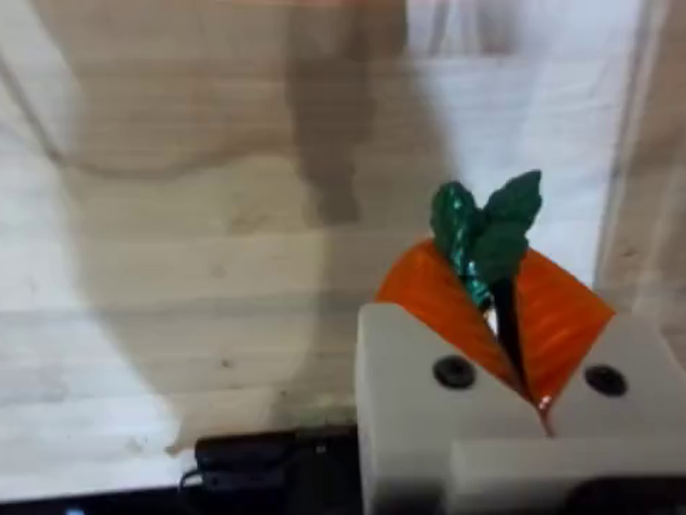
Compared with the spot at pixel (546, 218), is the spot at pixel (496, 32) closer to the camera? Yes
Not the pixel distance, the real one: how far is the spot at pixel (196, 36) from the spot at pixel (45, 256)? About 0.146 metres.
I'd like the distance from the camera to the spot at pixel (196, 36). I'd say 0.205 metres.
What's the depth of the spot at pixel (600, 90) in this frame? It's about 0.238 metres away.
The spot at pixel (93, 394) — depth? 0.345 metres.
what is distance between the spot at pixel (93, 394) and the spot at pixel (416, 57) I'd say 0.291 metres.
I'm wondering how far the spot at pixel (496, 32) is from the spot at pixel (600, 90). approx 0.061 metres
